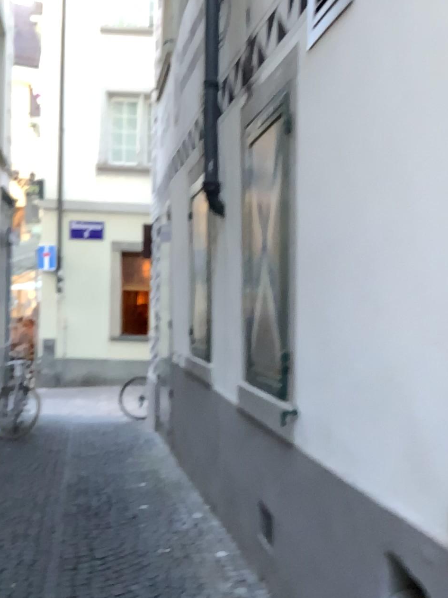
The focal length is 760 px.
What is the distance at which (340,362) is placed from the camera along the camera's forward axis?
2.89 m

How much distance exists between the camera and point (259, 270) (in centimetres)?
426

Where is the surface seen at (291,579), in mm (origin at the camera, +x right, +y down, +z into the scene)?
(312, 1307, 3494)

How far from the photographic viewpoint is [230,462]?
4879 mm

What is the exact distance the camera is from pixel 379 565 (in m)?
2.40

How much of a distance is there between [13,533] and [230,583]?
159 cm

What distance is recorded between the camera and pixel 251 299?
442cm

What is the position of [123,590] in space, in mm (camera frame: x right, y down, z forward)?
(-504, 1470, 3813)

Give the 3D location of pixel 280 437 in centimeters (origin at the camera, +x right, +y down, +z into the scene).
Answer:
(28, 68, 373)

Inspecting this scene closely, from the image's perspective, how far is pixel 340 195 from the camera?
2893 mm

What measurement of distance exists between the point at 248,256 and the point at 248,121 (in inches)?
30.5

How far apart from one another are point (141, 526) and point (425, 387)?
325cm

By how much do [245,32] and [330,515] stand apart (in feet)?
9.64

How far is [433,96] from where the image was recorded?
82.7 inches

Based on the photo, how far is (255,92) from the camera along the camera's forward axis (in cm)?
428

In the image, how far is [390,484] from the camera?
2359 millimetres
